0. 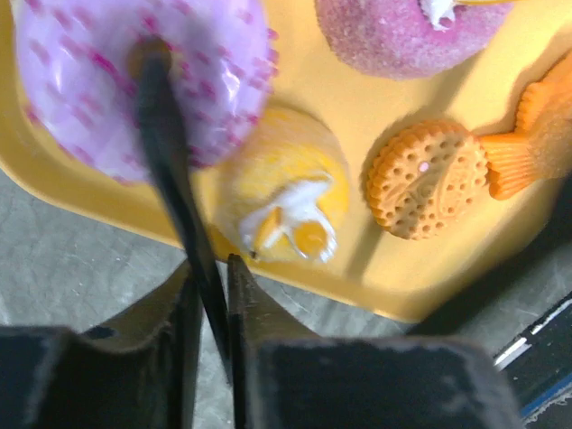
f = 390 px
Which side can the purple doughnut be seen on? Left
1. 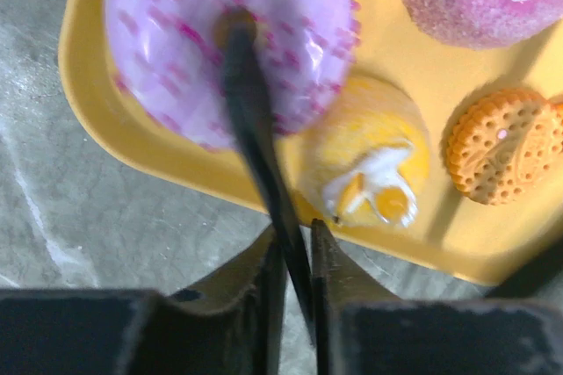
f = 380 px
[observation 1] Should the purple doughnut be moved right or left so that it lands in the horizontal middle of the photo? Right
